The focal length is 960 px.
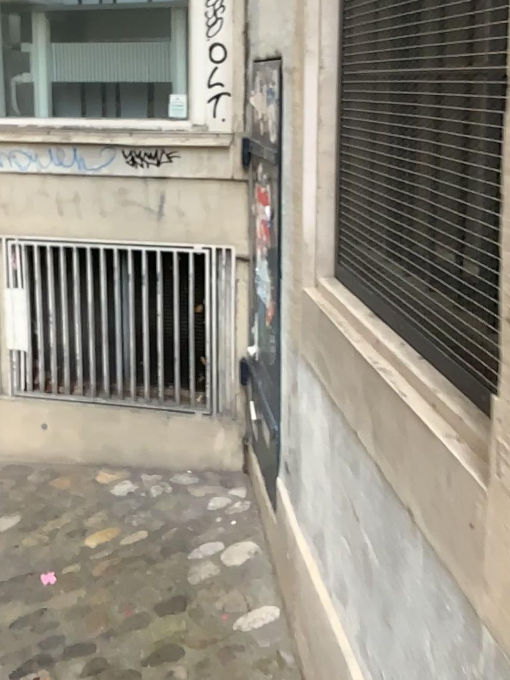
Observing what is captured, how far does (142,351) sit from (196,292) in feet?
0.99

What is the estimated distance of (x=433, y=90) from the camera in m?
1.49

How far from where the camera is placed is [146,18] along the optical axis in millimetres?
3181

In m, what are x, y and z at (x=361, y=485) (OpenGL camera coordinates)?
(0.19, -0.25, -1.74)

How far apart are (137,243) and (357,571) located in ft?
5.73

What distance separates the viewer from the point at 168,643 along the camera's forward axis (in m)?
2.49

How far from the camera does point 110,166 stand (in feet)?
10.6

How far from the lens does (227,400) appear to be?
3.38 m

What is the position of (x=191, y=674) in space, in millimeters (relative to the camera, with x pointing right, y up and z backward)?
(-154, -790, -2367)

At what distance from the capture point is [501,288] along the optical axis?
3.41 feet

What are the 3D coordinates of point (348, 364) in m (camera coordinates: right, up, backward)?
(0.17, -0.04, -1.79)

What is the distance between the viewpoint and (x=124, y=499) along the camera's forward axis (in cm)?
326

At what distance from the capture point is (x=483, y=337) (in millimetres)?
1352

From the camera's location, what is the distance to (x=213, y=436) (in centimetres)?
348
